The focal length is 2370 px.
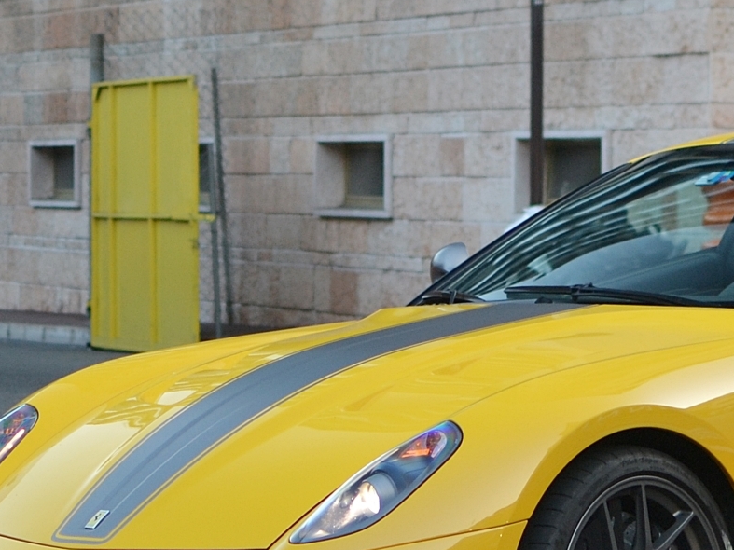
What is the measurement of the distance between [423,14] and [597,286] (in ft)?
39.8

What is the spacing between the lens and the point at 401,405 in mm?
5077

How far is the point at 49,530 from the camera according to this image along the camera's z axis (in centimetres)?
508

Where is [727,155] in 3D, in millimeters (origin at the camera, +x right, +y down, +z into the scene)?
(988, -329, 6488)

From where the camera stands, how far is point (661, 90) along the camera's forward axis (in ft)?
52.1

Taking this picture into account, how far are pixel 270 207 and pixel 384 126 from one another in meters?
1.91

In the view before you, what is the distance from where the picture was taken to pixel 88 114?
22914 millimetres

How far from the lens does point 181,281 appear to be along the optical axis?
63.8 feet

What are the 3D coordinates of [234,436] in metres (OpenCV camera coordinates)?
(-0.29, 0.35, 5.15)

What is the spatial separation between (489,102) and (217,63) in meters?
3.97

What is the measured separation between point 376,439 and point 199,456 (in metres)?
0.42

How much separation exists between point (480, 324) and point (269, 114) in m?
14.4

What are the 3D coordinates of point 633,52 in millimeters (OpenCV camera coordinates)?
(1813, -1511, 16102)

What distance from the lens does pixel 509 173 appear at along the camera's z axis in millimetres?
17188

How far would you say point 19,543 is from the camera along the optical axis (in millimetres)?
5095

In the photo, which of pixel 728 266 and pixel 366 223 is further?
pixel 366 223

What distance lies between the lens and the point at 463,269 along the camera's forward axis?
6.60m

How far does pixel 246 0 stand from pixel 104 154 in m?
1.84

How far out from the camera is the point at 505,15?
1717cm
